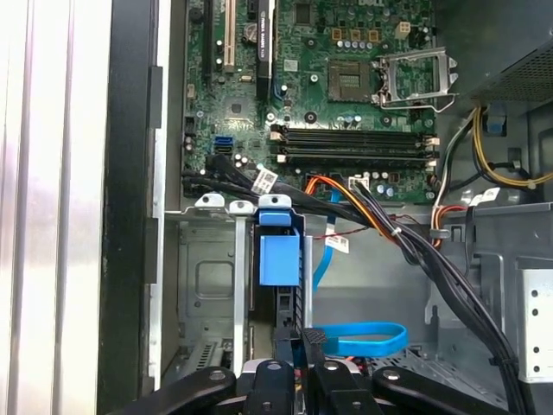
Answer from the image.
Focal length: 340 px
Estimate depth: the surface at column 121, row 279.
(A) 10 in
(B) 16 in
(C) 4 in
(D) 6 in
D
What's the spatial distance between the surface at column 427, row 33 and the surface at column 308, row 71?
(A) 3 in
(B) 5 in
B
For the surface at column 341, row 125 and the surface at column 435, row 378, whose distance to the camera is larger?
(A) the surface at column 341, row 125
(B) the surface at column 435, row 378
A
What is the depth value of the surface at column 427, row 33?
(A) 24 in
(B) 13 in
B
